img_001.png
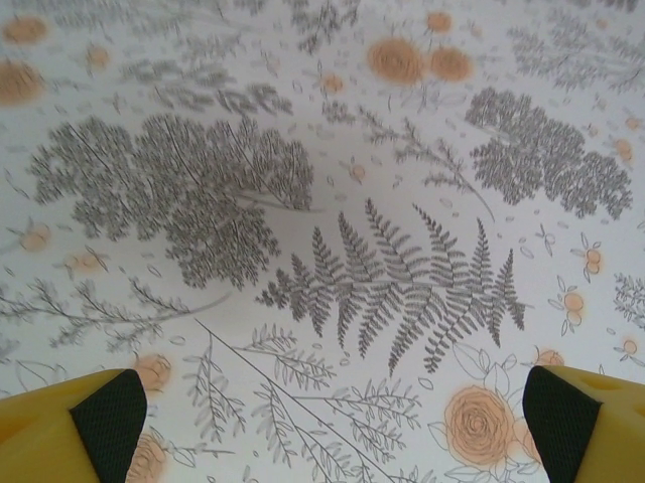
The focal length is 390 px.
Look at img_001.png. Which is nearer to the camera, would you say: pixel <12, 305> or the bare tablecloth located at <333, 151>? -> pixel <12, 305>
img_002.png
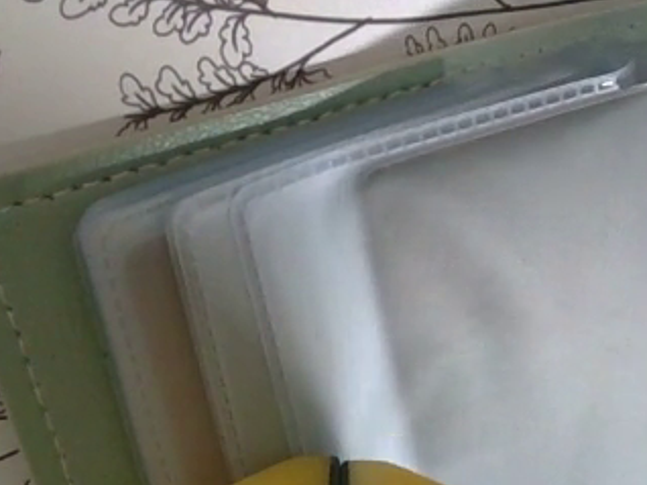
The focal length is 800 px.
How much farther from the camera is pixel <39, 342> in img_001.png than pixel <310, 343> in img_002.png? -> 9.8 cm
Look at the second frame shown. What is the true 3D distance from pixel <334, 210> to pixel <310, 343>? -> 1.5 cm
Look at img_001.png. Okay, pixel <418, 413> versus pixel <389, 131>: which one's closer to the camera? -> pixel <418, 413>
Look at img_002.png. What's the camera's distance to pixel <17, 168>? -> 7.8 cm
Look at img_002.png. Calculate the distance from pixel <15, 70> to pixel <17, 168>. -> 1.0 cm
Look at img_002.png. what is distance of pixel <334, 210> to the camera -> 9.1 cm
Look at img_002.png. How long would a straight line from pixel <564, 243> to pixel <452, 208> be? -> 1.7 cm
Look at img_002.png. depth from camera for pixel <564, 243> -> 10.2 cm
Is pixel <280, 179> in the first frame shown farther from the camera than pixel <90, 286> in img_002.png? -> yep
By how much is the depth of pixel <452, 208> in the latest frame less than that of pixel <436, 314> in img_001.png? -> 13.0 cm
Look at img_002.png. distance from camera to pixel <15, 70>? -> 7.6 cm
